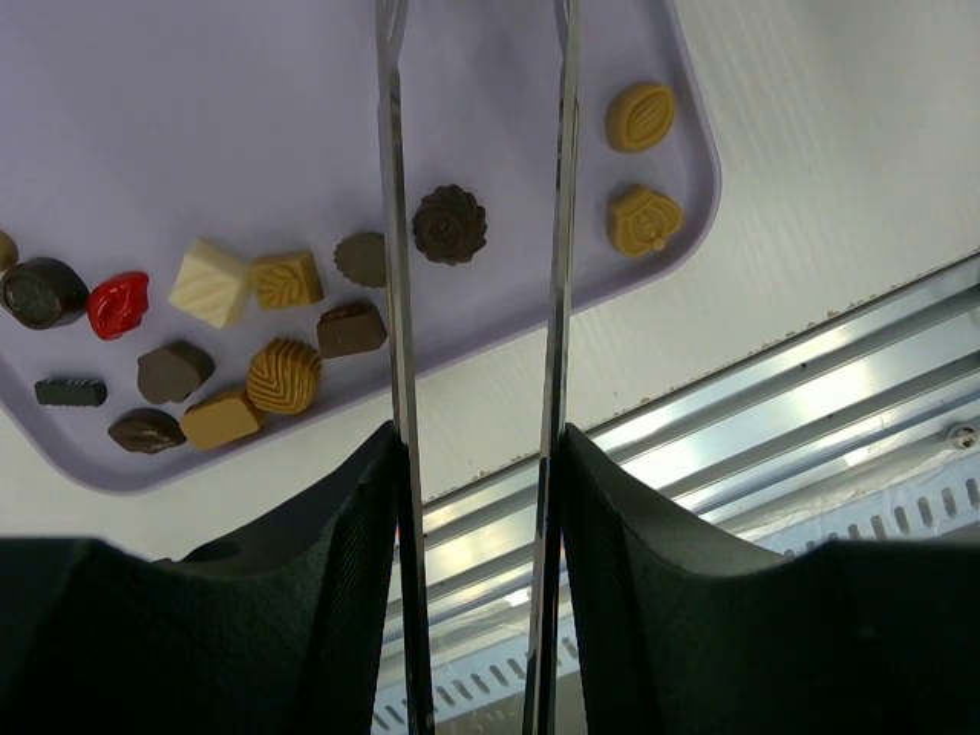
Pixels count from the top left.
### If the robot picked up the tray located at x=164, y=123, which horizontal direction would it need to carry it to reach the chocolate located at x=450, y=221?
Right.

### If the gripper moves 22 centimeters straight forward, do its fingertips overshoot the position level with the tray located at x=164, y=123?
Yes.

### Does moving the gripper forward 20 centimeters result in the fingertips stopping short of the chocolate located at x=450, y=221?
No.

